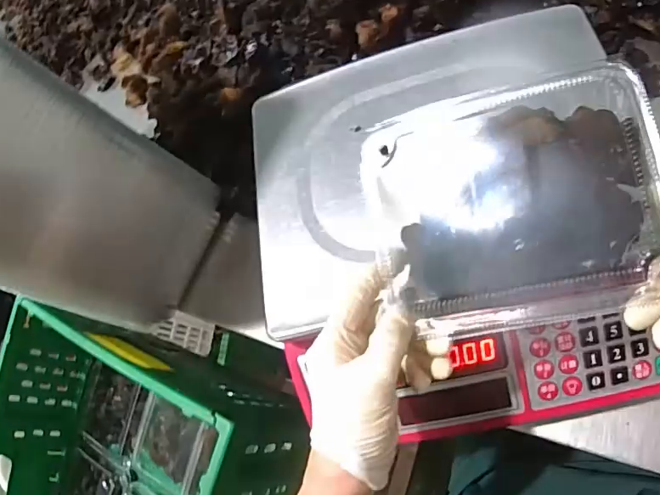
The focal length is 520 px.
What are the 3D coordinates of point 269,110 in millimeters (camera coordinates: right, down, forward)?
(-52, -119, 441)

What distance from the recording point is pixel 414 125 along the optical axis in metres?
0.296

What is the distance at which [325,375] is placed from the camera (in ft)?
0.907

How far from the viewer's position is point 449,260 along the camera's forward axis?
0.967ft

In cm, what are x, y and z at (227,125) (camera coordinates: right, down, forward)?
(-11.1, -13.4, 55.1)

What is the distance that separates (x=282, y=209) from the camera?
40.1 cm

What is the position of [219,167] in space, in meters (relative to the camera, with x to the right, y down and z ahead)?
(-0.122, -0.090, 0.566)

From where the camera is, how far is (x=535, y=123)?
0.894ft

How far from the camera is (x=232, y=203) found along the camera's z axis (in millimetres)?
559

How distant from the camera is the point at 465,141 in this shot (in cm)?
28.4

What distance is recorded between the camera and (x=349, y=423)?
0.265 m

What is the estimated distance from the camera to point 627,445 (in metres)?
0.335
